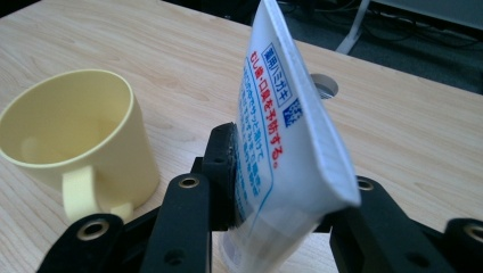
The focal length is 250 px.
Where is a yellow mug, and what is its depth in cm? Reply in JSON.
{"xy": [80, 141], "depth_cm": 22.3}
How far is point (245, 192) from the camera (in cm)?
7.9
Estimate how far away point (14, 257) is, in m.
0.202
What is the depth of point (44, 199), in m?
0.232
